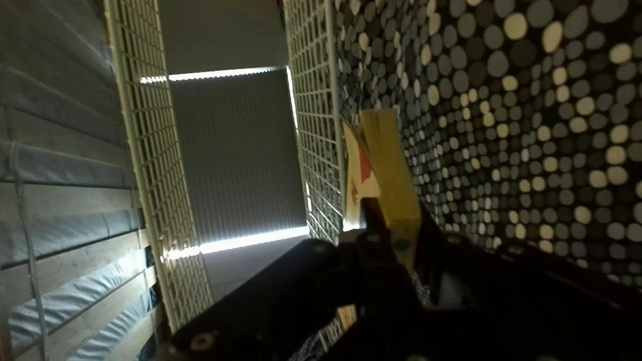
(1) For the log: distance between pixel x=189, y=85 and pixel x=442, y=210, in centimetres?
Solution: About 148.3 centimetres apart.
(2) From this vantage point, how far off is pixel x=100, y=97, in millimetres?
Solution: Roughly 1262 millimetres from the viewpoint.
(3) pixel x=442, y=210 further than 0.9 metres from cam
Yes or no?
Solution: No
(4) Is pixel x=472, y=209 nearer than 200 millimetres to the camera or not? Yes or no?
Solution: No
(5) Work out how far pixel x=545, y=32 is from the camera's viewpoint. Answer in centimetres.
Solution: I'd say 28.8 centimetres.
